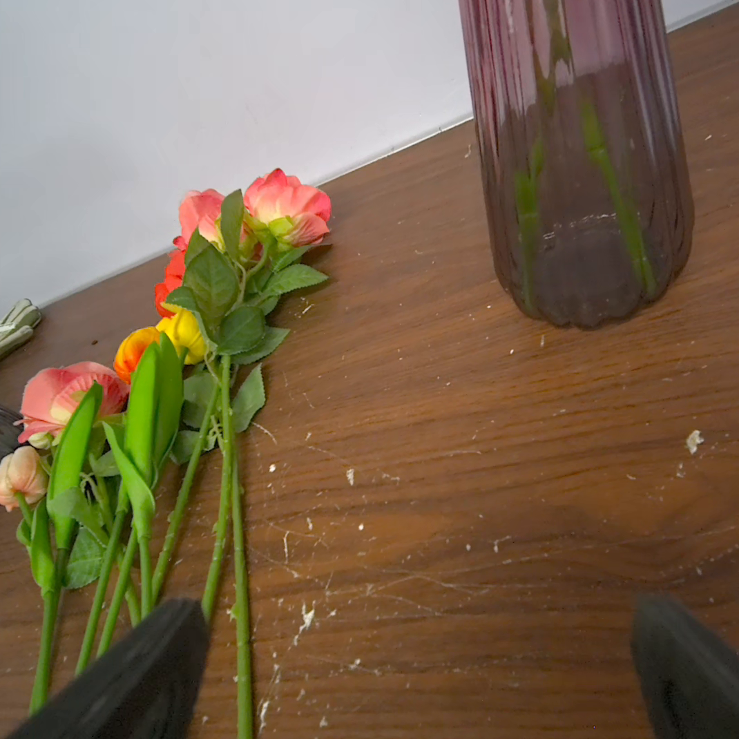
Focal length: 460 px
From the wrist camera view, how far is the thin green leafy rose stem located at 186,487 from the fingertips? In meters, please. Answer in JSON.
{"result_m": 0.250}
